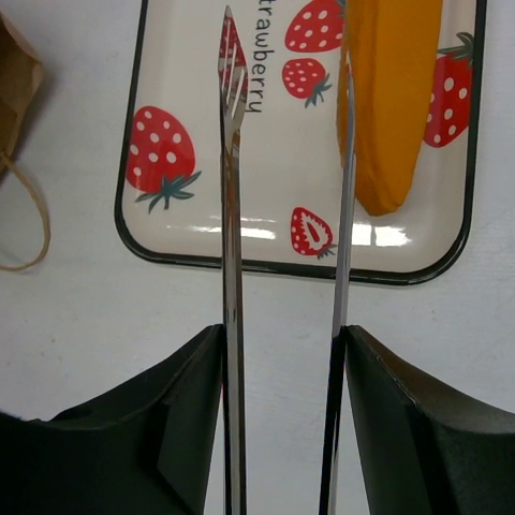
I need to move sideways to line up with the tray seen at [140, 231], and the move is 11.8 centimetres to the left.
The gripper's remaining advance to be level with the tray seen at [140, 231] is 15.6 centimetres.
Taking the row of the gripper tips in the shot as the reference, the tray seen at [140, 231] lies above it.
